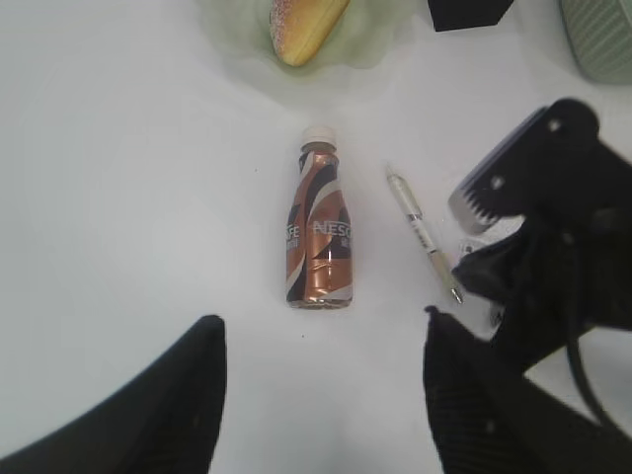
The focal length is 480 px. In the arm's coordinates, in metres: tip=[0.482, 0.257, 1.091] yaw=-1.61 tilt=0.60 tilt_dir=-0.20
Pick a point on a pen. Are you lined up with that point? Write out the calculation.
Pen: at (402, 193)
Going straight down, the gripper lands at: (280, 334)
Error right in the image: about 0.113 m
Error up in the image: about 0.135 m
Image right, in the arm's axes = (cos(yaw), sin(yaw)) = (cos(-1.61), sin(-1.61)) = (-0.039, -0.999)
Image up, in the arm's axes = (-sin(yaw), cos(yaw)) = (0.999, -0.039)
Move = error right * image right + error up * image up = 0.113 * (-0.039, -0.999) + 0.135 * (0.999, -0.039) = (0.130, -0.118) m
Goal = tip + move = (0.482, 0.257) + (0.130, -0.118) = (0.612, 0.139) m
Length of the move = sqrt(0.130^2 + (-0.118)^2) = 0.176 m
Lined up (within 0.02 m)? 0.176 >= 0.02, so no
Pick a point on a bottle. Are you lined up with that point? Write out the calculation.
Bottle: at (319, 281)
Going straight down, the gripper lands at: (280, 334)
Error right in the image: about 0.027 m
Error up in the image: about 0.043 m
Image right, in the arm's axes = (cos(yaw), sin(yaw)) = (cos(-1.61), sin(-1.61)) = (-0.039, -0.999)
Image up, in the arm's axes = (-sin(yaw), cos(yaw)) = (0.999, -0.039)
Move = error right * image right + error up * image up = 0.027 * (-0.039, -0.999) + 0.043 * (0.999, -0.039) = (0.042, -0.029) m
Goal = tip + move = (0.482, 0.257) + (0.042, -0.029) = (0.524, 0.228) m
Length of the move = sqrt(0.042^2 + (-0.029)^2) = 0.051 m
Lined up (within 0.02 m)? 0.051 >= 0.02, so no
